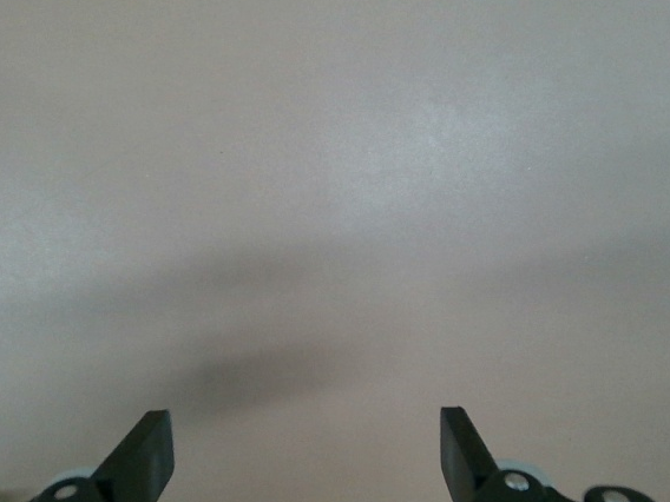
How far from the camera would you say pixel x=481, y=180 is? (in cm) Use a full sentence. Pixel x=481, y=180 appears at a camera distance of 36 centimeters.
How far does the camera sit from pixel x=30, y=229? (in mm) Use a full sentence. The camera is separated from pixel x=30, y=229 by 357 millimeters.
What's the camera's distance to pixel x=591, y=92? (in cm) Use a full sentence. In this image, the depth of pixel x=591, y=92 is roughly 36 centimeters.
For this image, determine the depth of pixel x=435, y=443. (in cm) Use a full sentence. In camera coordinates, pixel x=435, y=443 has a depth of 38 centimeters.
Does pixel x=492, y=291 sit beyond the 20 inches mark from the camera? No
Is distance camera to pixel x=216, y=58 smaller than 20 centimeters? No
